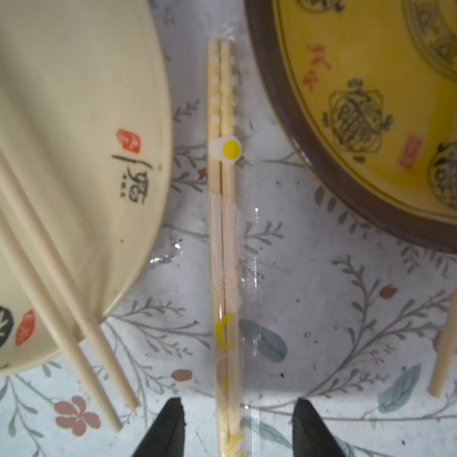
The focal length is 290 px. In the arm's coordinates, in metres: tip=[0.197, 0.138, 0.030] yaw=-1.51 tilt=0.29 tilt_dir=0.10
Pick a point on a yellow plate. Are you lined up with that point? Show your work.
Yellow plate: at (59, 65)
Going straight down, the gripper lands at: (240, 380)
Gap right in the picture ≈ -0.059 m
Gap up in the picture ≈ 0.105 m
Picture right, in the arm's axes = (cos(yaw), sin(yaw)) = (cos(-1.51), sin(-1.51)) = (0.061, -0.998)
Picture up, in the arm's axes = (-sin(yaw), cos(yaw)) = (0.998, 0.061)
Move = gap right · picture right + gap up · picture up = -0.059 · (0.061, -0.998) + 0.105 · (0.998, 0.061) = (0.101, 0.065) m
Target = tip + move = (0.197, 0.138) + (0.101, 0.065) = (0.298, 0.203) m
Length of the move = √(0.101² + 0.065²) = 0.120 m
Lined up (within 0.02 m)? 0.120 ≥ 0.02, so no
